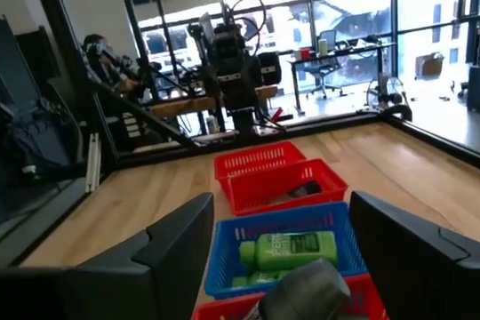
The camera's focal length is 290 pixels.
Question: Compute the lateral displacement of the red basket located at (259, 187) from the center of the fingertips.
Answer: 1.4 centimetres left

Question: how much distance between gripper fingers and the blue basket located at (324, 217)
A: 24.5 centimetres B: 13.8 centimetres C: 43.6 centimetres
Answer: A

Question: From the tips of the fingers, how far forward along the approach axis is the red basket located at (259, 187)?
A: 31.6 centimetres B: 56.0 centimetres
Answer: A

